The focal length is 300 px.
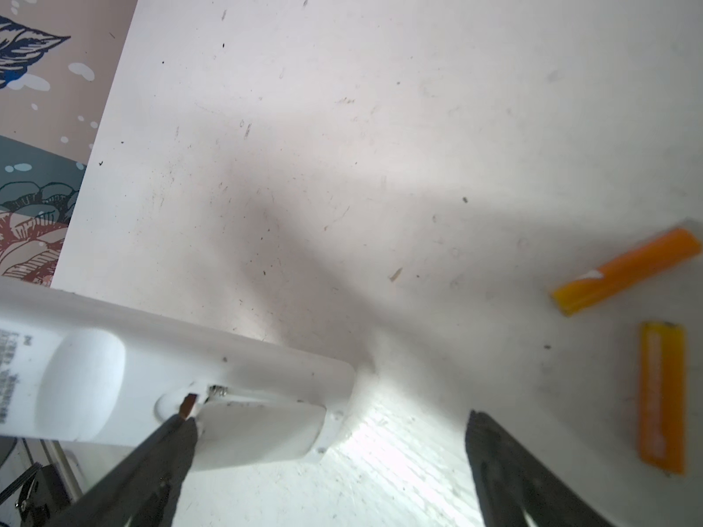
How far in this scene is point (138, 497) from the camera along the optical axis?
0.066 metres

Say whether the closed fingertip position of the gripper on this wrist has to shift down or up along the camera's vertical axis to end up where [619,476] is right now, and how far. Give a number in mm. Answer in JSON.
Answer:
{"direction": "down", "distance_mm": 20}

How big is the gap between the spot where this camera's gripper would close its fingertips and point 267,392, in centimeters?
3.7

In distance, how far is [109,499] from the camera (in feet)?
0.193

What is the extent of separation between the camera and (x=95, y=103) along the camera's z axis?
0.395 m

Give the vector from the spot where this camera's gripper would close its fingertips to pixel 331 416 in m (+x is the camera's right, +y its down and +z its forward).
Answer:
(-0.002, 0.018, 0.044)

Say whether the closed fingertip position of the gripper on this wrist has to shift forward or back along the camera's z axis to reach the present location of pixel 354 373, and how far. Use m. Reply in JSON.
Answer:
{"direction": "forward", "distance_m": 0.058}

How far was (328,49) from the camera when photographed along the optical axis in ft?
0.640

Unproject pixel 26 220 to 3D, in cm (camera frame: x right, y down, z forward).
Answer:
(-44.2, -5.5, 37.1)

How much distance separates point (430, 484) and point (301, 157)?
0.594 feet

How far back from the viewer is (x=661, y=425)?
10.2cm

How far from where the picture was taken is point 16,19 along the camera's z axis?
315mm

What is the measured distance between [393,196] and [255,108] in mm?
136

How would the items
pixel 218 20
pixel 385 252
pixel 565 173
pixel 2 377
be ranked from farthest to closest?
1. pixel 218 20
2. pixel 385 252
3. pixel 565 173
4. pixel 2 377

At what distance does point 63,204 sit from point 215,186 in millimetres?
350

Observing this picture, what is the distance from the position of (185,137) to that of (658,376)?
1.074 ft

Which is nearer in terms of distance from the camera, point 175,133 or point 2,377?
point 2,377

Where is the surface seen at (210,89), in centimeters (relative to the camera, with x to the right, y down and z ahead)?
(-12.5, -14.4, 25.1)

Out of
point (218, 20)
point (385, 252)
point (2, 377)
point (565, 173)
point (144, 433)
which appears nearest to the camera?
point (2, 377)

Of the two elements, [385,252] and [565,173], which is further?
[385,252]

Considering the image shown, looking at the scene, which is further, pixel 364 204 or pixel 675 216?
pixel 364 204

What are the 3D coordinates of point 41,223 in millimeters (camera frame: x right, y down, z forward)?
(-435, -52, 384)

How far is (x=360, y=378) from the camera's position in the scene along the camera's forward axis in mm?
156

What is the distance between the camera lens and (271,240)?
7.71 inches

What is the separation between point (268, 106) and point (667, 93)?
0.209m

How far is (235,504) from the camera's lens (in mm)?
182

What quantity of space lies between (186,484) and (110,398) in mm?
148
